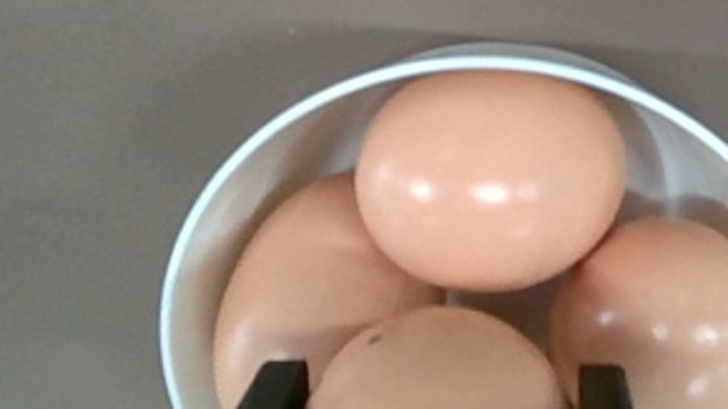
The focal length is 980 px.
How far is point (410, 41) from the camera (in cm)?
20.2
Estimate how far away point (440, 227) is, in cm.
15.9
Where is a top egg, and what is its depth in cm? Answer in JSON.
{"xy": [488, 179], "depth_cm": 15.8}
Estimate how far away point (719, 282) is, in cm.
17.1
